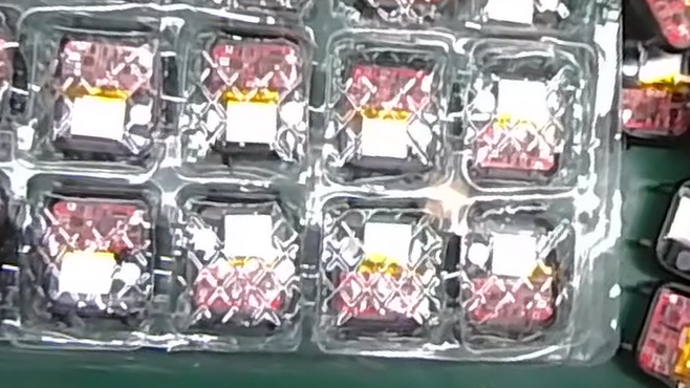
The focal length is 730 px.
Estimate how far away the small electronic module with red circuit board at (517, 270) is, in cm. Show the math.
Endpoints: (510, 204), (510, 338)
True span ≈ 4.8 cm
Span in pixels = 338 − 204 = 134 px
Distance = focal length × true span / span in pixels = 730 × 4.8 / 134 = 26.1 cm
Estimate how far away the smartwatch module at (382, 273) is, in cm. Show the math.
Endpoints: (382, 210), (382, 334)
True span ≈ 4.3 cm
Span in pixels = 334 − 210 = 124 px
Distance = focal length × true span / span in pixels = 730 × 4.3 / 124 = 25.3 cm
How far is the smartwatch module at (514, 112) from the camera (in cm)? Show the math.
Endpoints: (523, 59), (523, 180)
True span ≈ 4.4 cm
Span in pixels = 180 − 59 = 121 px
Distance = focal length × true span / span in pixels = 730 × 4.4 / 121 = 26.5 cm
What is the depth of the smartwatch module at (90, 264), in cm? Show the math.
Endpoints: (97, 197), (97, 316)
True span ≈ 4.0 cm
Span in pixels = 316 − 197 = 119 px
Distance = focal length × true span / span in pixels = 730 × 4.0 / 119 = 24.5 cm
